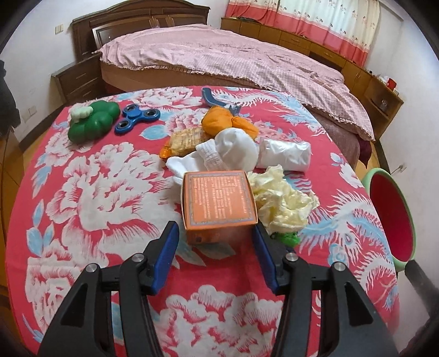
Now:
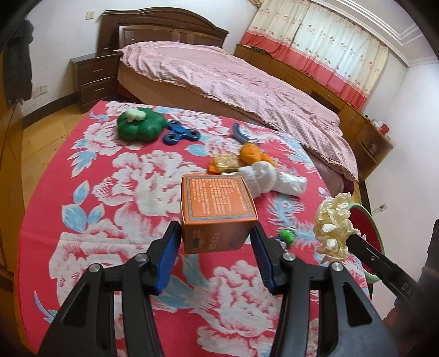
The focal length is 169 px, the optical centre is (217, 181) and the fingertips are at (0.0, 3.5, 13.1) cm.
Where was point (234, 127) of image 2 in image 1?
[204, 93]
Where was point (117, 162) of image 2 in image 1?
[67, 171]
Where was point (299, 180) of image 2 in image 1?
[298, 147]
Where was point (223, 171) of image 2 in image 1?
[179, 154]
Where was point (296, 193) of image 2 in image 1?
[296, 166]
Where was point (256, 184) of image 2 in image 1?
[222, 164]
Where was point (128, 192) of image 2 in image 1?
[73, 205]
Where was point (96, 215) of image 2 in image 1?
[48, 235]
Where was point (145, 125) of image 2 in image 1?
[92, 121]
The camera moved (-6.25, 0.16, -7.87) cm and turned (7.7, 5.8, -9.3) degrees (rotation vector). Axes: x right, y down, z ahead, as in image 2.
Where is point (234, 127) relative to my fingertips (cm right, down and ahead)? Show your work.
Same point in image 1: (204, 93)
Lens distortion: large, but it has little effect on this depth
With the camera's turn undone = (204, 93) rotated by (-7.7, -5.8, 9.3) degrees = (200, 117)
Parallax in x = 200 − 234 = -34 px
Pixels from centre = 200 − 217 = -17 px
Depth = (focal length × move right − pixels from centre × move ahead) ÷ parallax = (169 × (-6.25) − (-17) × (-7.87)) ÷ (-34) = (-1056.25 − 133.79) ÷ (-34) = -1190.04 ÷ (-34) = 35.0 cm
Right of the camera ≈ 3.6 cm
Down from the camera ≈ -11.7 cm
From the fingertips = (right, down, depth) − fingertips = (3.6, -11.7, 35.0) − (0.0, 3.5, 13.1) = (3.6, -15.2, 21.9) cm
Would the fingertips close on that exact spot? no
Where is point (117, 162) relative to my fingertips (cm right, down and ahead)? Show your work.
Same point in image 1: (67, 171)
Lens distortion: too large to triangulate
Estimated depth ≈ 21.8 cm
Right of the camera ≈ -14.8 cm
Down from the camera ≈ -2.8 cm
From the fingertips = (right, down, depth) − fingertips = (-14.8, -2.8, 21.8) − (0.0, 3.5, 13.1) = (-14.8, -6.3, 8.7) cm
Would the fingertips close on that exact spot? no
